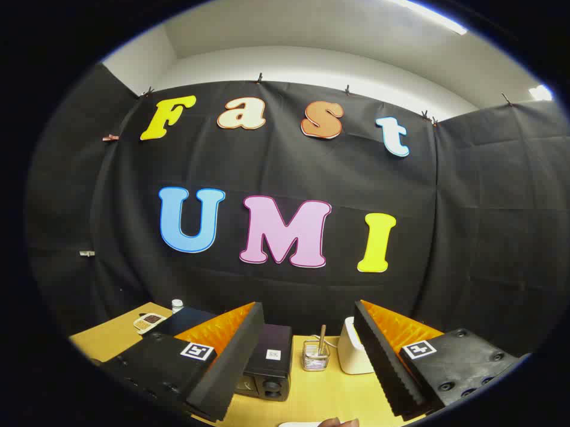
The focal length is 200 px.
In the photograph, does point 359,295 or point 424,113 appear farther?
point 424,113

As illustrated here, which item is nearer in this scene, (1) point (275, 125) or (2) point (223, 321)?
(2) point (223, 321)

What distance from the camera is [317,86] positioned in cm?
84.5

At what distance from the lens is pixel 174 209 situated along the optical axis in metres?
0.776

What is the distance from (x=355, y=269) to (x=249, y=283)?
452 millimetres

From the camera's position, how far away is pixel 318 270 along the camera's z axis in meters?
0.766

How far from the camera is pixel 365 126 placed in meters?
0.845

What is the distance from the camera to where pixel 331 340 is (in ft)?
1.937

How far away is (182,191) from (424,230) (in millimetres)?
1168

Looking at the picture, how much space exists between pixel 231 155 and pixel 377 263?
0.839 meters

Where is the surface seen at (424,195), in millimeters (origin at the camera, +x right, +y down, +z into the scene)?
(709, -117, 829)

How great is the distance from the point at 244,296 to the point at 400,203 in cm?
85.6

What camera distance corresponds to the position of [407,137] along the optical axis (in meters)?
0.857

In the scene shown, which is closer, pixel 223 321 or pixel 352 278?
pixel 223 321

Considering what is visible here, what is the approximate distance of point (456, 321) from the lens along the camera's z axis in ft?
1.784

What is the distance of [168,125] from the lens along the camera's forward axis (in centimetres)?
79.7

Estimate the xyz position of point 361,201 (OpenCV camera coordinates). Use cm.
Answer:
(32.6, -6.2, 80.5)

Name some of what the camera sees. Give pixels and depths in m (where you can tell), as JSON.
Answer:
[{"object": "white-capped bottle", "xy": [177, 305]}, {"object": "wooden table", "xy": [318, 394]}, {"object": "white appliance", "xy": [353, 349], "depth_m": 0.372}, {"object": "dark toaster oven", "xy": [270, 369]}]
